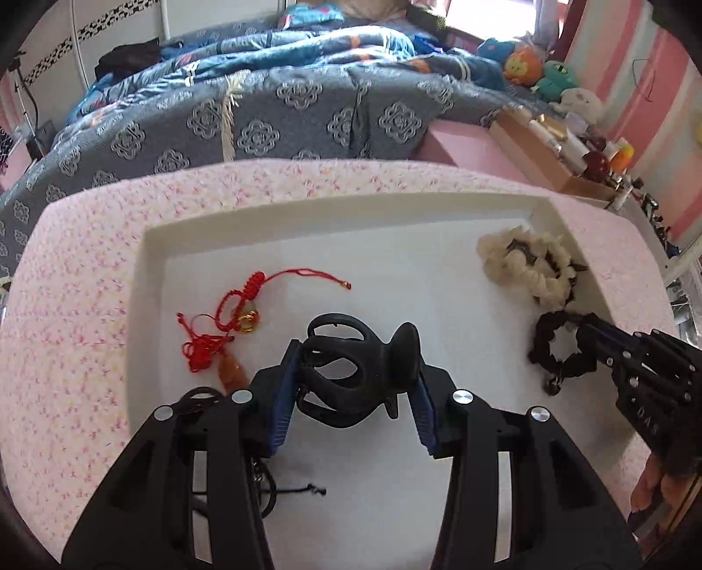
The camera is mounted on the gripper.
* **pixel [428, 405] distance from viewpoint:** 7.5 cm
* **depth excess of pixel [539, 215] over pixel [570, 295]:** 4.1 cm
* **farther-by pixel [459, 174] vs pixel [217, 226]:** 9.0 cm
